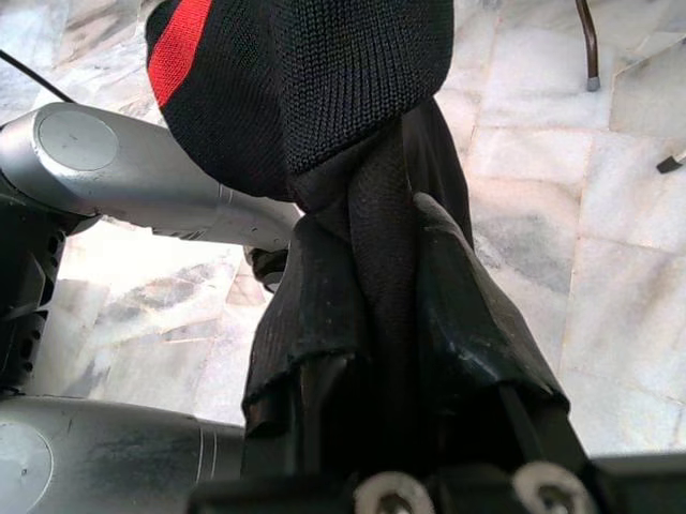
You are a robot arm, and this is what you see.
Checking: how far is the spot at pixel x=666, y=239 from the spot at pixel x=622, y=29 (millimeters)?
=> Around 498 millimeters.
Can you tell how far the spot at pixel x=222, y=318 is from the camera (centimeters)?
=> Around 96.1 centimeters.
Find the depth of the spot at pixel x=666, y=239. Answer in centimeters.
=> Around 75.9 centimeters.
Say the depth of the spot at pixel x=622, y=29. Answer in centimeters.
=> Around 93.7 centimeters.
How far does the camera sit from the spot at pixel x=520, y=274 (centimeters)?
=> Around 79.5 centimeters.
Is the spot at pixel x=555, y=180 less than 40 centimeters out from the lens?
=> Nope.
